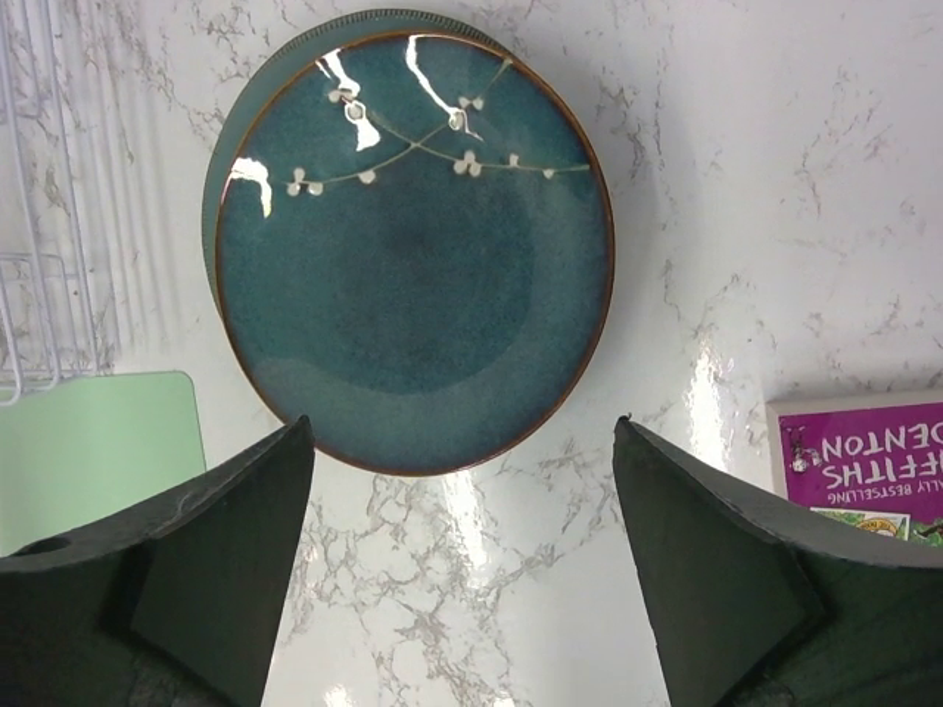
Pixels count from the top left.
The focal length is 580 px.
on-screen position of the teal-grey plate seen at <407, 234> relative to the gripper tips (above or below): above
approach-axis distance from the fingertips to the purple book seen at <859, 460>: 41mm
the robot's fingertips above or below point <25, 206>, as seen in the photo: below
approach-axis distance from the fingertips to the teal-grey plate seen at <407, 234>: 161mm
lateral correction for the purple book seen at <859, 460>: right
